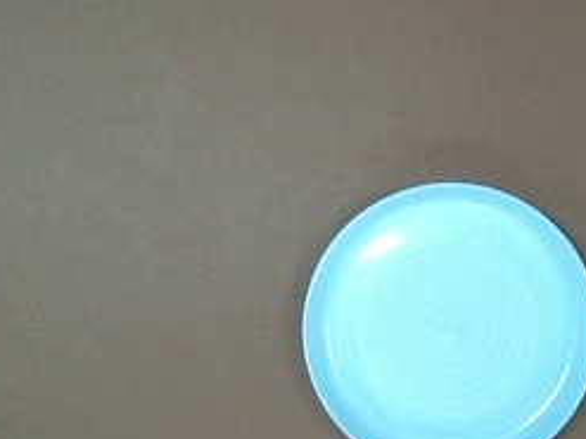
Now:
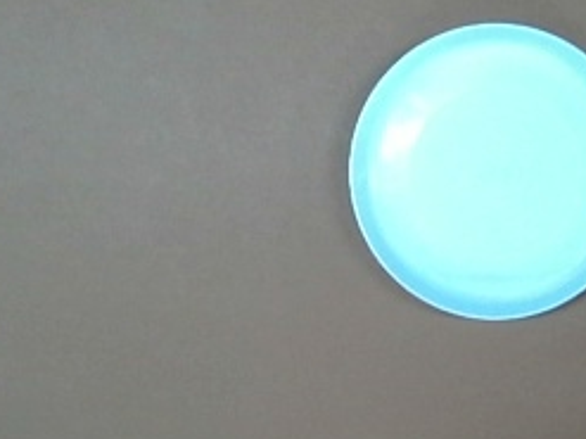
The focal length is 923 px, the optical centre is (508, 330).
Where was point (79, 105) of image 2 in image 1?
[35, 228]
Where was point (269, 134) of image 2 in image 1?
[226, 271]
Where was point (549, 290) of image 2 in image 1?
out of view
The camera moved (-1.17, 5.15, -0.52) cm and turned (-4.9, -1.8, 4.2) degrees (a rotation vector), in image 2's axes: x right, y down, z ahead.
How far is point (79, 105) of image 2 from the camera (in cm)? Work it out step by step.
Match in image 1: (35, 228)
Lens distortion: small
With the camera's turn undone = (35, 228) rotated by (4.9, 1.8, -4.2) degrees = (57, 183)
Parallax in y = 183 - 105 = 78 px
Pixels from centre = 183 - 330 = -147 px
Depth = (focal length * move down - pixels from centre * move ahead) / parallax = (923 * 5.15 - (-147) * (-0.52)) / 78 = (4753.45 - 76.44) / 78 = 4677.01 / 78 = 60.0 cm
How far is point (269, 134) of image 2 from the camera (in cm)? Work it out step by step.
Match in image 1: (226, 271)
Lens distortion: small
With the camera's turn undone = (226, 271) rotated by (4.9, 1.8, -4.2) degrees = (249, 212)
Parallax in y = 212 - 134 = 78 px
Pixels from centre = 212 - 330 = -118 px
Depth = (focal length * move down - pixels from centre * move ahead) / parallax = (923 * 5.15 - (-118) * (-0.52)) / 78 = (4753.45 - 61.36) / 78 = 4692.09 / 78 = 60.2 cm
